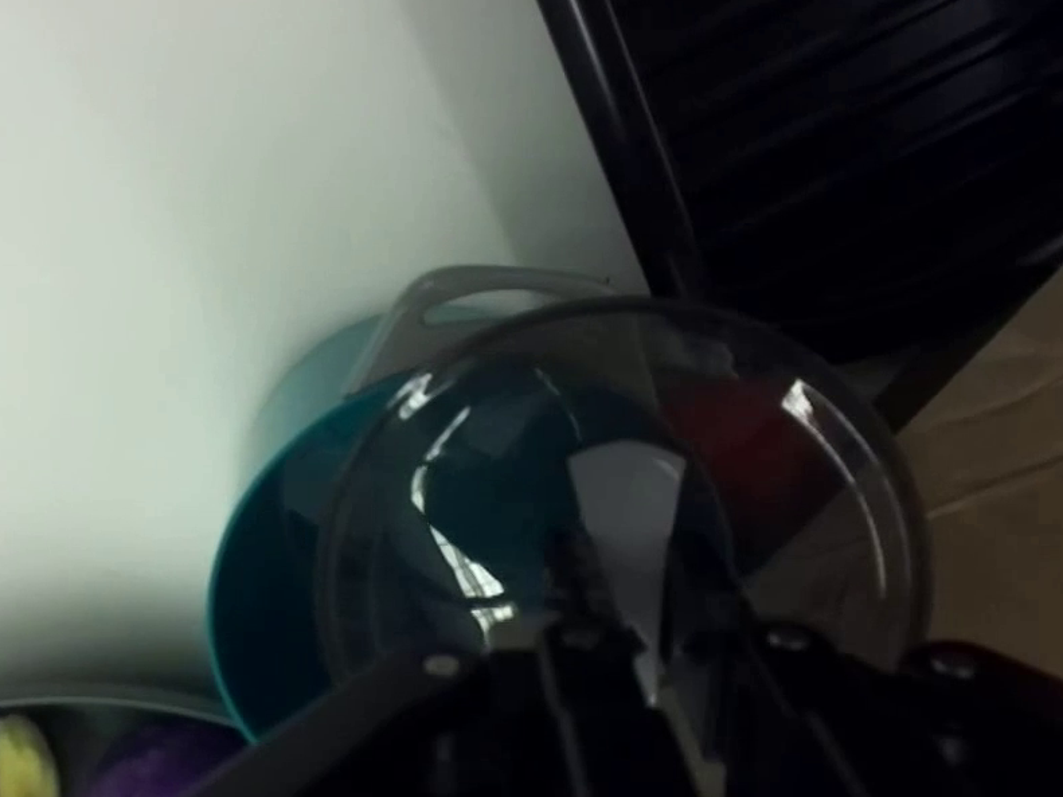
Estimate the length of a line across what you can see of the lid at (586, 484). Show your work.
True size ~ 10.0 cm
Edge pixels: (335, 492), (904, 476)
Size in pixels = sqrt((904 - 335)**2 + (492 - 476)**2) = 569 px
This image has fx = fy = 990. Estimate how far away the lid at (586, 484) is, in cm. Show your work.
Depth = focal length * true size / size in pixels = 990 * 10.0 / 569 = 17.4 cm
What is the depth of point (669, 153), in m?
0.241
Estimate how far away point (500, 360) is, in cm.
17.4
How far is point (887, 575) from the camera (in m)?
0.177
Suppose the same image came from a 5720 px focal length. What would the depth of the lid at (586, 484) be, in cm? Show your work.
Depth = focal length * true size / size in pixels = 5720 * 10.0 / 569 = 100.5 cm
